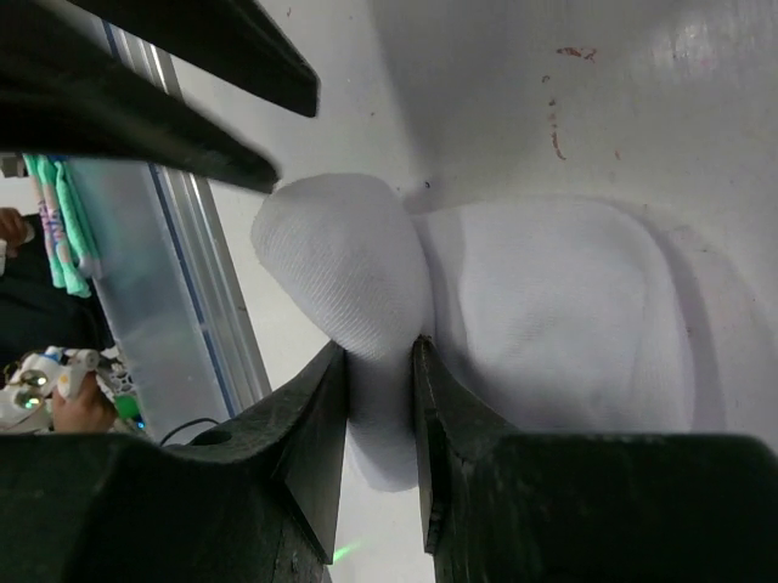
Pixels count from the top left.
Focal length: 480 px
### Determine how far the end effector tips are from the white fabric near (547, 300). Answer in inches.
Roughly 2.2in.

